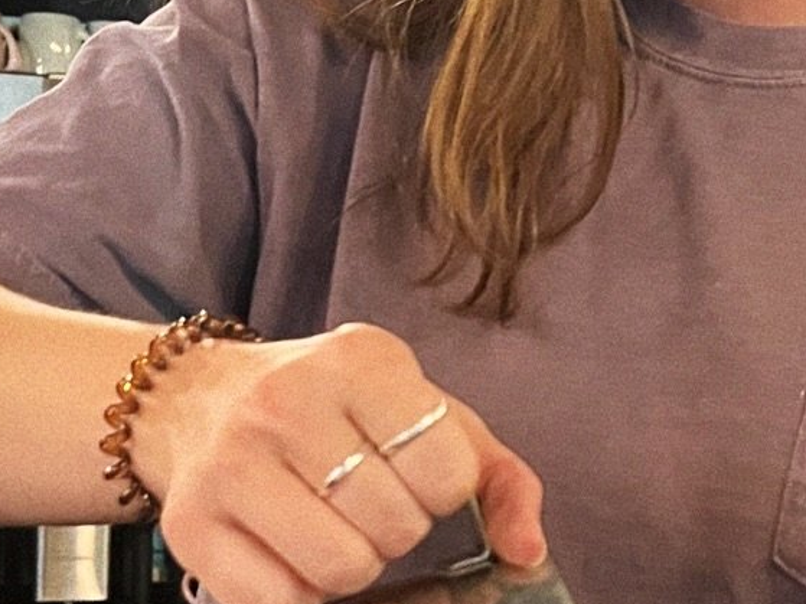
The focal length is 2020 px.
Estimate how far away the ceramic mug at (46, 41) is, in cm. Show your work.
Endpoints: (14, 34), (89, 34)
Actual size: about 11.0 cm
Apparent size = 89 - 14 = 75 px
Depth = focal length * actual size / apparent size = 2020 * 11.0 / 75 = 296.3 cm
